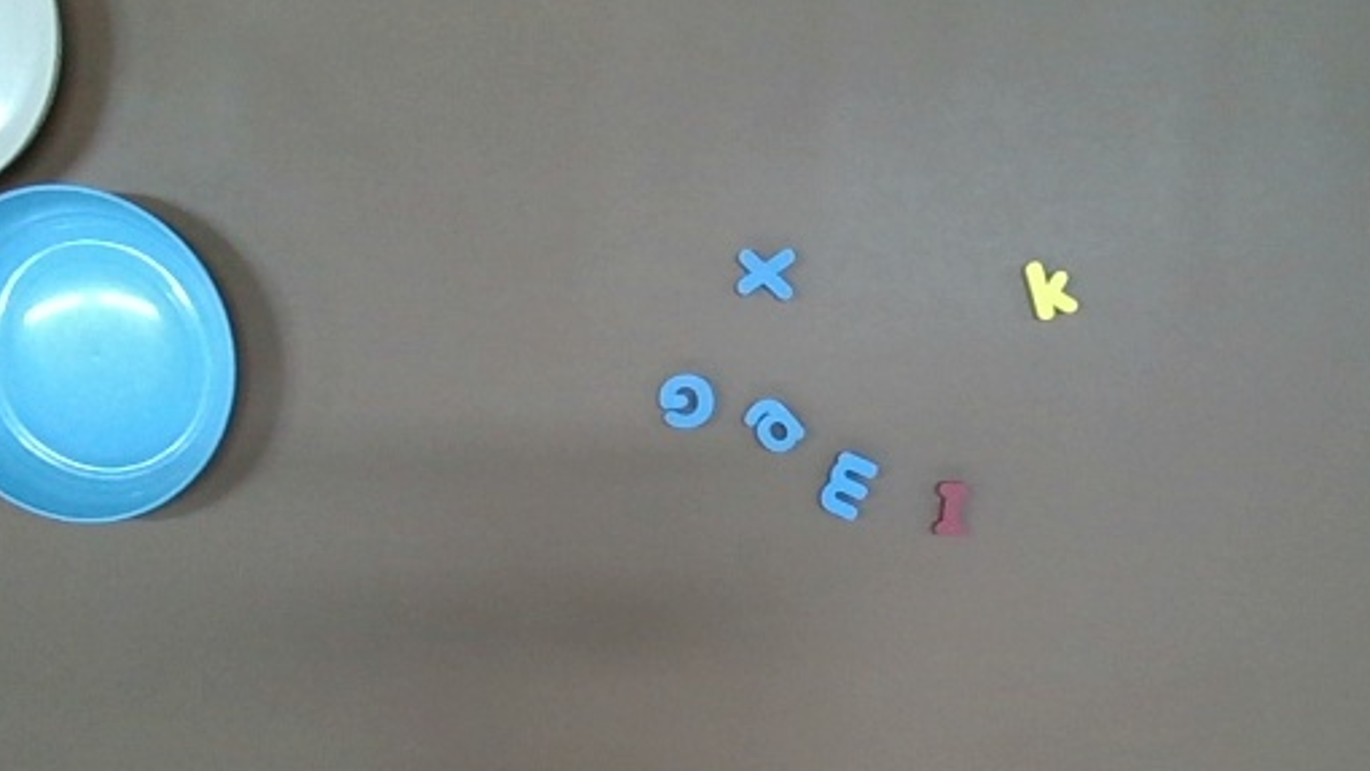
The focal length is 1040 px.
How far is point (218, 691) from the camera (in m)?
0.66
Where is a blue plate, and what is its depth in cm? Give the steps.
Pixel: (68, 323)
Edges: (73, 186), (73, 519)
Apparent size = 519 − 186 = 333 px
Real size ≈ 19.7 cm
Distance = focal length × real size / apparent size = 1040 × 19.7 / 333 = 61.5 cm
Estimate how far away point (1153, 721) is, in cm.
62.7
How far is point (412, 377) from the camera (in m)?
0.62
